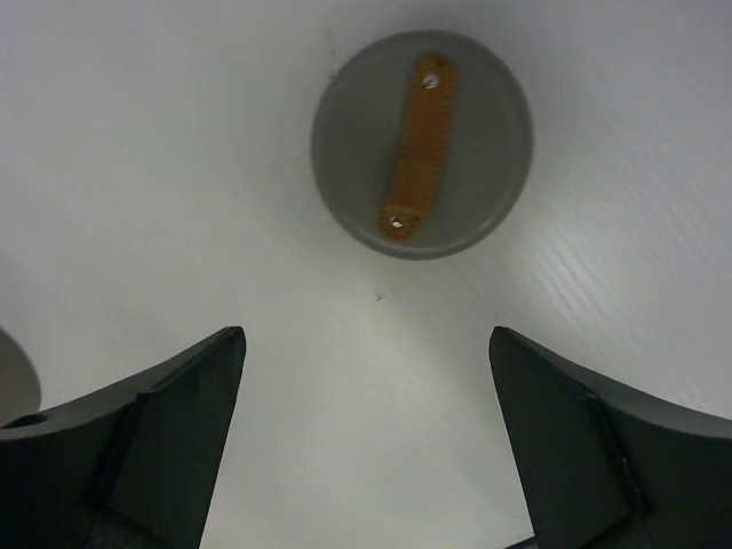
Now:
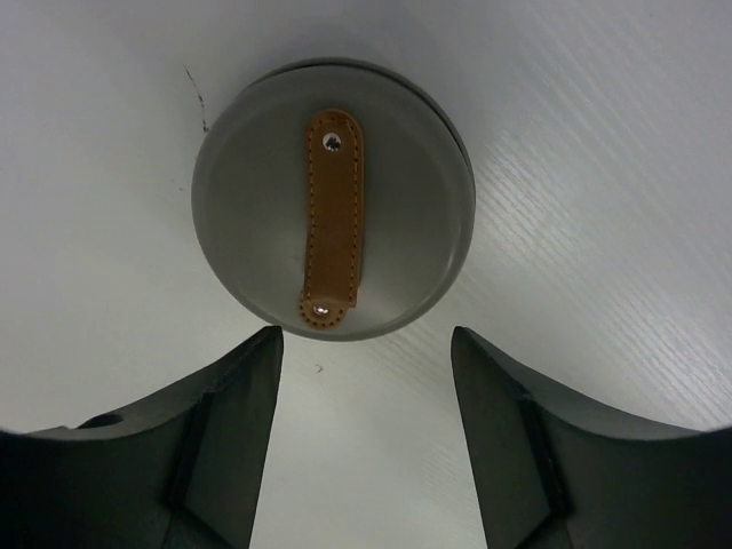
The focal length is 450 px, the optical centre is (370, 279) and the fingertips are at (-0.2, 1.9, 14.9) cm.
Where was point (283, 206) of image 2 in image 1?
[382, 130]
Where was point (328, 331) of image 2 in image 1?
[399, 244]
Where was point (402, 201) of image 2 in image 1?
[476, 137]
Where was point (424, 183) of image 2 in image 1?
[497, 125]
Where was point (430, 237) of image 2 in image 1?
[495, 169]
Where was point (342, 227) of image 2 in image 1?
[427, 149]
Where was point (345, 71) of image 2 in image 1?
[451, 35]
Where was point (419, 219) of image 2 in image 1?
[488, 153]
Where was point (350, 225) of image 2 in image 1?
[434, 149]
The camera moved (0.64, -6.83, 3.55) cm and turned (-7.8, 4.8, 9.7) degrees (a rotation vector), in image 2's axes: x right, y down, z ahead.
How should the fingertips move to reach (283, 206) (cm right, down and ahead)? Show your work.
Match in image 1: (382, 130)
Lens distortion: small
Corrected for the turn = (382, 130) rotated by (7.8, -4.8, -9.7) degrees = (312, 61)
Disparity in y = 61 − 206 = -145 px
Pixels from centre = 61 − 279 = -218 px
Depth = (focal length × move down − pixels from centre × move ahead) ÷ disparity = (450 × (-6.83) − (-218) × 3.55) ÷ (-145) = (-3073.5 − (-773.9)) ÷ (-145) = -2299.6 ÷ (-145) = 15.9 cm
Right of the camera = (x − centre x) × depth ÷ focal length = (283 − 370) × 15.9 ÷ 450 = -3.1 cm
Down from the camera = (y − centre y) × depth ÷ focal length = (206 − 279) × 15.9 ÷ 450 = -2.6 cm
Offset = (right, down, depth) − fingertips = (-3.1, -2.6, 15.9) − (-0.2, 1.9, 14.9) = (-2.9, -4.5, 1.0) cm
Is that point where the fingertips would close? no
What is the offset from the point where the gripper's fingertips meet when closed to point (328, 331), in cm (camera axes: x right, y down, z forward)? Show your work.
Match in image 1: (399, 244)
Lens distortion: small
Corrected for the turn = (399, 244) rotated by (7.8, -4.8, -9.7) degrees = (350, 180)
Disparity in y = 180 − 331 = -151 px
Pixels from centre = 180 − 279 = -99 px
Depth = (focal length × move down − pixels from centre × move ahead) ÷ disparity = (450 × (-6.83) − (-99) × 3.55) ÷ (-151) = (-3073.5 − (-351.45)) ÷ (-151) = -2722.05 ÷ (-151) = 18.0 cm
Right of the camera = (x − centre x) × depth ÷ focal length = (328 − 370) × 18.0 ÷ 450 = -1.7 cm
Down from the camera = (y − centre y) × depth ÷ focal length = (331 − 279) × 18.0 ÷ 450 = 2.1 cm
Offset = (right, down, depth) − fingertips = (-1.7, 2.1, 18.0) − (-0.2, 1.9, 14.9) = (-1.5, 0.2, 3.1) cm
Is that point where the fingertips would close? no
